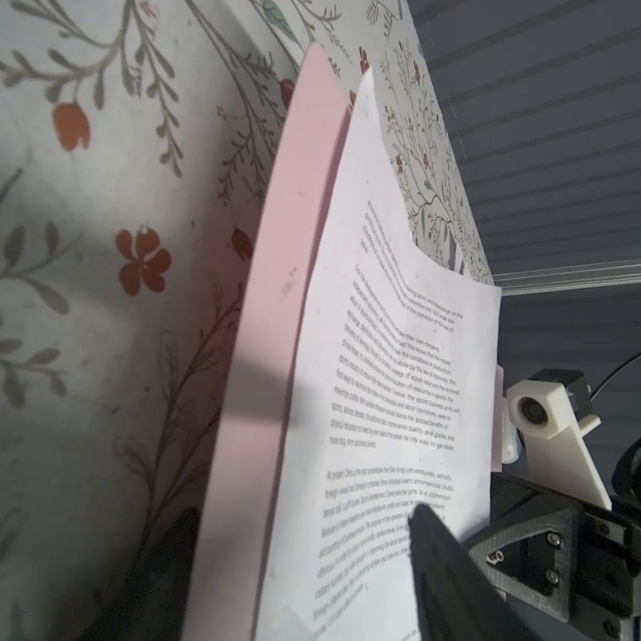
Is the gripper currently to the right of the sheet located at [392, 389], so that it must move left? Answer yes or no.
no
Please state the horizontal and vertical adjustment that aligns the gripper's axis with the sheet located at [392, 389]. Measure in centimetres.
right: 4.7; down: 2.5
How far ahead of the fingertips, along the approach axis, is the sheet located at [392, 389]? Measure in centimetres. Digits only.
8.9
